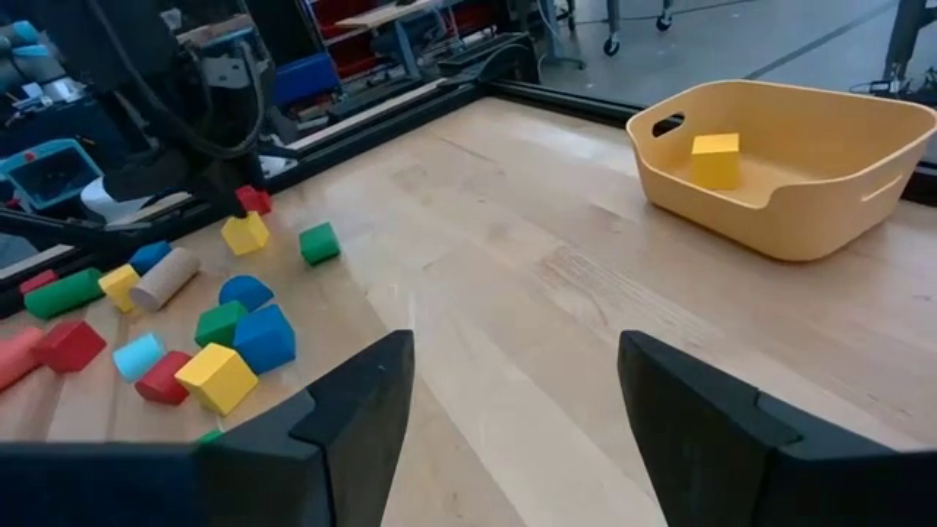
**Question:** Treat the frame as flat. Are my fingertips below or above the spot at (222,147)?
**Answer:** In the frame, the fingertips are below the spot at (222,147).

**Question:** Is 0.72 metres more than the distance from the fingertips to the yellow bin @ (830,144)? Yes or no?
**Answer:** yes

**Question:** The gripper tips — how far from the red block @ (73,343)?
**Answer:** 43 centimetres away.

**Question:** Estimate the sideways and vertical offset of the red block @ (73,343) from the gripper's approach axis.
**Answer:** Shift 33 centimetres left and 14 centimetres down.

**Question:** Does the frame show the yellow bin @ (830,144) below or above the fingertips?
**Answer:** The yellow bin @ (830,144) appears above the fingertips in the frame.

